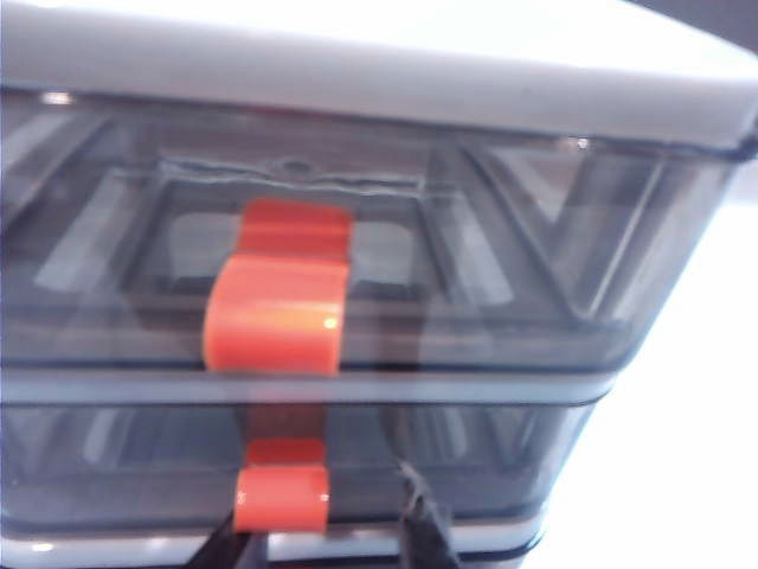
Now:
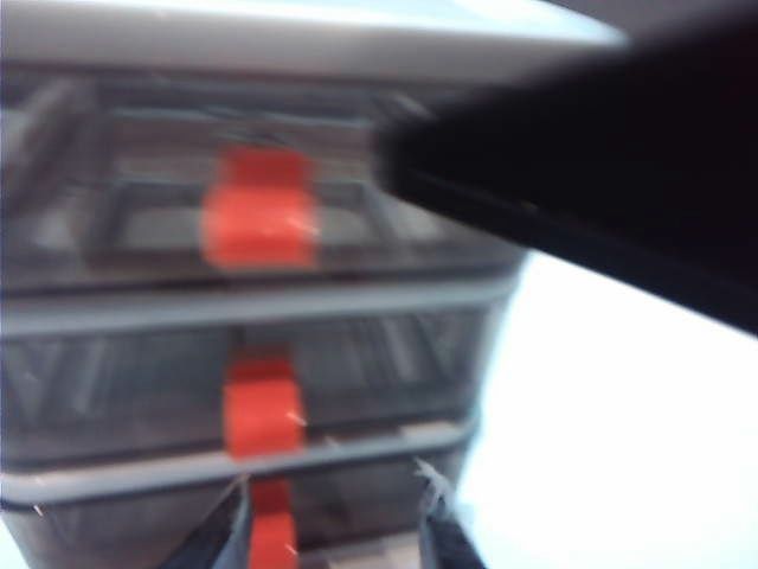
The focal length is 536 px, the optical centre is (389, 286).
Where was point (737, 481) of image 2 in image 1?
out of view
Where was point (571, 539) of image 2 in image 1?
out of view
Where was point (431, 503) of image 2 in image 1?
on the gripper
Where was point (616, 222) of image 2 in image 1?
moved
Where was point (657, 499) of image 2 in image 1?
out of view
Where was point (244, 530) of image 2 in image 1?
on the gripper
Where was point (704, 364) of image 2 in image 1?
out of view
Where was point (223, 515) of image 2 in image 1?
on the gripper
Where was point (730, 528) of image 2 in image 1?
out of view
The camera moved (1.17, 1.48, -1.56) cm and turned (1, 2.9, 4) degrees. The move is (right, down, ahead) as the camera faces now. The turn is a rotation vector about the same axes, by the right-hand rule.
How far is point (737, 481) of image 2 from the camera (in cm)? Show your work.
Same point in image 1: out of view, so can't triangulate
Depth by eye ≈ 22.4 cm
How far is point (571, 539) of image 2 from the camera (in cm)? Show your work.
Same point in image 1: out of view, so can't triangulate
Depth by eye ≈ 19.4 cm
